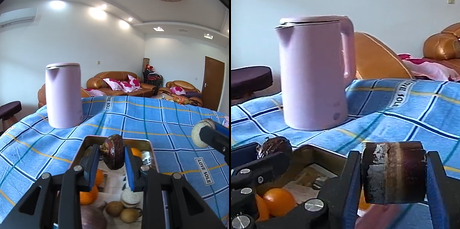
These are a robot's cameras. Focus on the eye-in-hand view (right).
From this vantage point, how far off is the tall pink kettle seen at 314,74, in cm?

44.5 centimetres

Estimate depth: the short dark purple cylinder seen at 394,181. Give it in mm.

109 millimetres

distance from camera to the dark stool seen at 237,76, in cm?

185.4 centimetres

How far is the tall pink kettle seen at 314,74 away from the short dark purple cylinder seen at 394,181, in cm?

36.0 centimetres

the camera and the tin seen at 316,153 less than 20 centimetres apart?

no

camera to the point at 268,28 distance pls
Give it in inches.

82.4 inches

